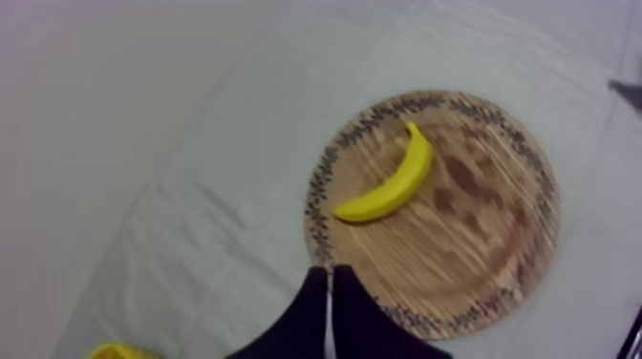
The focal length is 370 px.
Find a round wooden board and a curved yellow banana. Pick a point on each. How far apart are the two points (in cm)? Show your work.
Round wooden board: at (460, 239), depth ≈ 43.2 cm
Curved yellow banana: at (387, 186), depth ≈ 46.5 cm
Offset across the image ≈ 10.9 cm
Depth offset = 46.5 - 43.2 = 3.3 cm
Total distance = √(offset across the image² + depth offset²) = √(10.9² + 3.3²) = 11.4 cm
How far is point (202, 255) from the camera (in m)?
0.540
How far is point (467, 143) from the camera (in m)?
0.466
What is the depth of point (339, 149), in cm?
52.1
